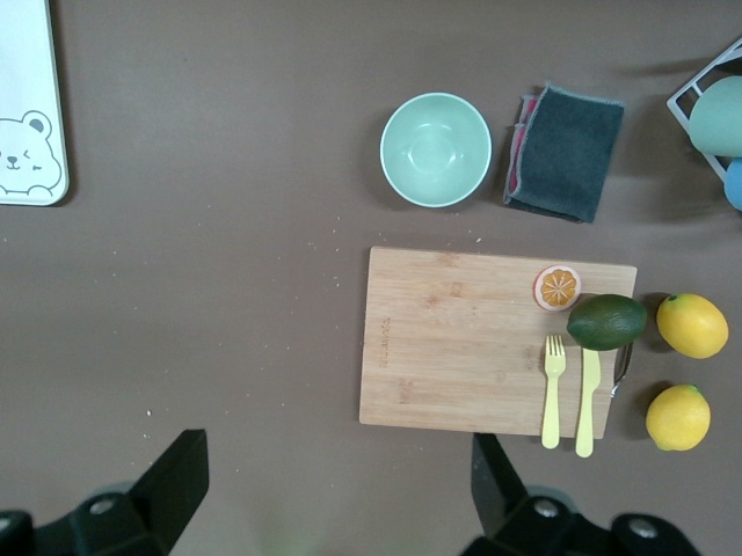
- From the wrist camera view, how far is the cutting board @ (457, 327) from the fingertips?
- The cutting board @ (457, 327) is 16 inches away.
- Along the approach direction, how far must the gripper still advance to reach the green bowl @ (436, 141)?
- 15 inches more.
- Say whether the arm needs to shift left or right to align with the green bowl.
- Pretty sure it's right.
